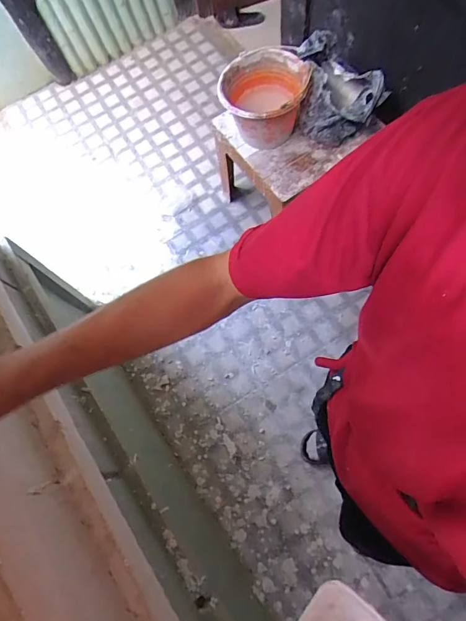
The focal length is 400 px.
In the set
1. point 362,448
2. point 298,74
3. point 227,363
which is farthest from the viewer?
point 227,363

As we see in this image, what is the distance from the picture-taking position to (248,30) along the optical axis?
2.13 metres

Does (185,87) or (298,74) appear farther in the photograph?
(185,87)

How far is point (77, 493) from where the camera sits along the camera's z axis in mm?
722

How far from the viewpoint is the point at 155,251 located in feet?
5.95

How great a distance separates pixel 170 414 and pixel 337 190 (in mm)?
1410

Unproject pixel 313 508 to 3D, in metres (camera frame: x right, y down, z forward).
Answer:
(0.277, 0.679, 1.379)

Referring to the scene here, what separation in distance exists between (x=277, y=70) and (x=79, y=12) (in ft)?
3.77

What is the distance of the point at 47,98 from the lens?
6.752 feet

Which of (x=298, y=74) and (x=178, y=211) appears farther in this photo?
(x=178, y=211)

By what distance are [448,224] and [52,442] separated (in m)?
0.77

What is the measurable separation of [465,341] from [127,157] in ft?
6.63

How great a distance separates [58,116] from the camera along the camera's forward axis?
2.08 meters

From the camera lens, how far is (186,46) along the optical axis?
208.5cm

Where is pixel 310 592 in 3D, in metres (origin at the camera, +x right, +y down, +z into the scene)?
(0.248, 0.906, 1.294)

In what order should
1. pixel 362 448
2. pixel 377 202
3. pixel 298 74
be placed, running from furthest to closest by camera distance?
pixel 298 74 > pixel 362 448 > pixel 377 202

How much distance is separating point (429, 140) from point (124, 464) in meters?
0.97

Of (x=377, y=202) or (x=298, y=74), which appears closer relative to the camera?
(x=377, y=202)

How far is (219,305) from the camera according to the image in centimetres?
41.1

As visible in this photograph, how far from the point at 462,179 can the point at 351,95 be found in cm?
128.1

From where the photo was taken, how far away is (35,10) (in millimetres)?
1743

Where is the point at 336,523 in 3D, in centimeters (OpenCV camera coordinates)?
(34.8, 71.8, 135.6)

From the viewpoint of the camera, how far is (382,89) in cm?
107.1
